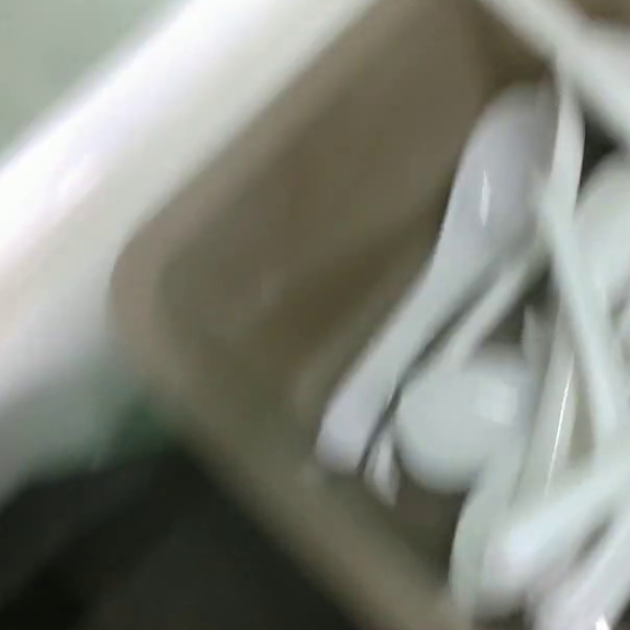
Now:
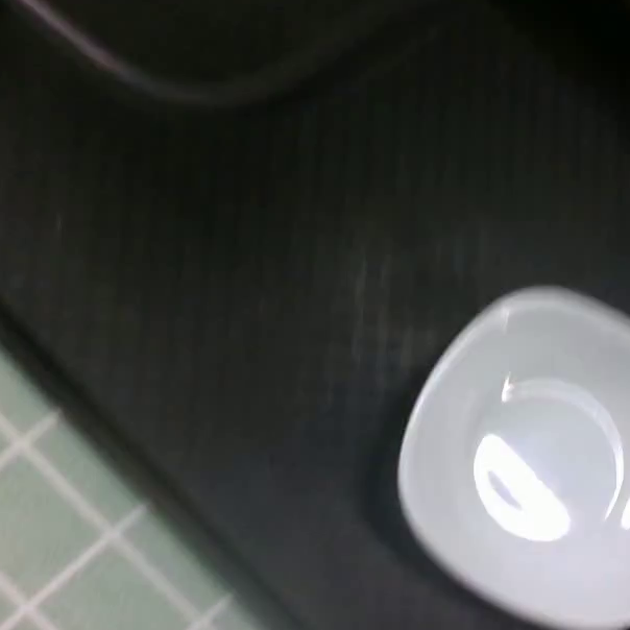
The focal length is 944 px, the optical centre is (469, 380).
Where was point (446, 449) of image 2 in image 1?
out of view
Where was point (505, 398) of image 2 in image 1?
out of view
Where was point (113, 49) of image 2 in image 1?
out of view
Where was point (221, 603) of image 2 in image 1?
out of view
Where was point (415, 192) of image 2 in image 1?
out of view
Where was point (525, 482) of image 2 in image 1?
out of view
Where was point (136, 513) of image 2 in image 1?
out of view
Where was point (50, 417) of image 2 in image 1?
out of view
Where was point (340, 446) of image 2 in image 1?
out of view
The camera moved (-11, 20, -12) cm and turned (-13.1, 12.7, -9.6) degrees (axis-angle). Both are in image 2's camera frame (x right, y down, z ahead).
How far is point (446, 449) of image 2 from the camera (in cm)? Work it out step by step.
Match in image 1: out of view, so can't triangulate
Estimated depth ≈ 37.0 cm
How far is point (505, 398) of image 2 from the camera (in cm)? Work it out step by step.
Match in image 1: out of view, so can't triangulate
Estimated depth ≈ 38.2 cm
